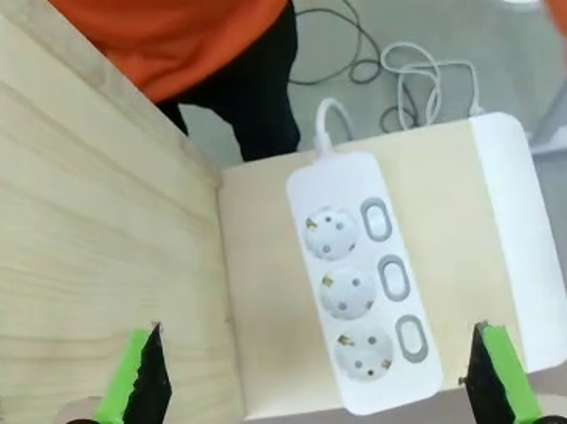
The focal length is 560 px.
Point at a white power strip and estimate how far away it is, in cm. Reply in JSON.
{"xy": [369, 304], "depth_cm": 36.1}
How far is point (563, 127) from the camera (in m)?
1.337
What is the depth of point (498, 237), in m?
0.396
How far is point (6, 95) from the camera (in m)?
0.179
